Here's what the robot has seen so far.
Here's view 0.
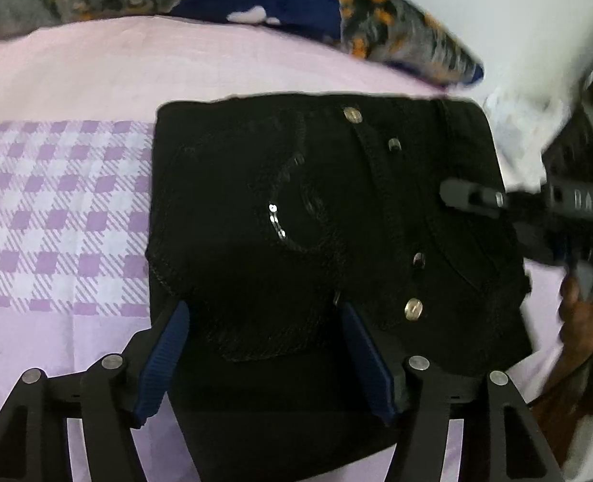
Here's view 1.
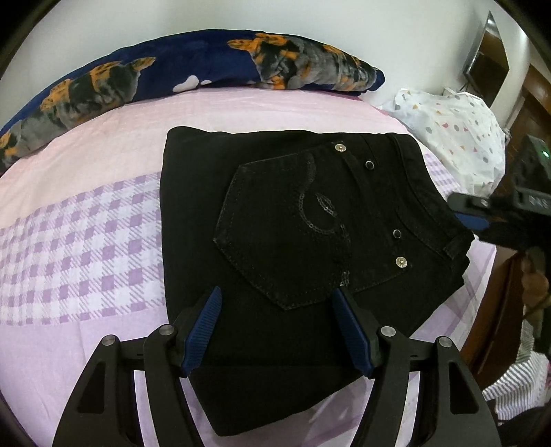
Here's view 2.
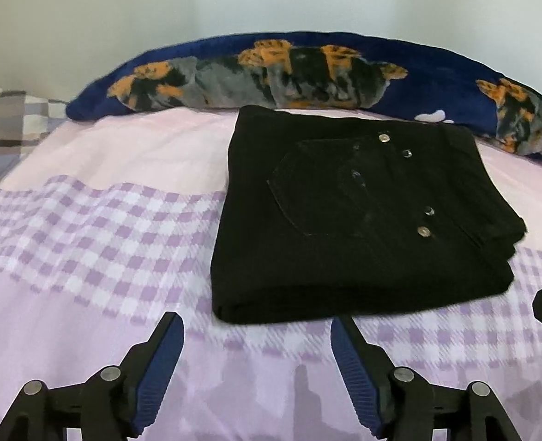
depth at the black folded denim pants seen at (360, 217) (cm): 21.6
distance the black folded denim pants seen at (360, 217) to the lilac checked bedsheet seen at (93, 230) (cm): 23.4
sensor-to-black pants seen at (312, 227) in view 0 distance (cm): 14.1
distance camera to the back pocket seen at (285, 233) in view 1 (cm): 13.6
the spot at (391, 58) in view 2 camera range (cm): 34.2
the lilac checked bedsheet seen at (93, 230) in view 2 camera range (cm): 22.5
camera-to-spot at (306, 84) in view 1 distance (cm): 39.7
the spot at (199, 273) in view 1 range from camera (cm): 12.1
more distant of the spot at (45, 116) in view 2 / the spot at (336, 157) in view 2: spot at (45, 116) in view 2
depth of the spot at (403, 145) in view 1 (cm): 17.5
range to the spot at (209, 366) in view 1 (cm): 9.7
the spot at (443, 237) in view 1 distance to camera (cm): 15.6
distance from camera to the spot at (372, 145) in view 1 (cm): 17.3
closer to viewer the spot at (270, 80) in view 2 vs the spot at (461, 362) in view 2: spot at (461, 362) in view 2
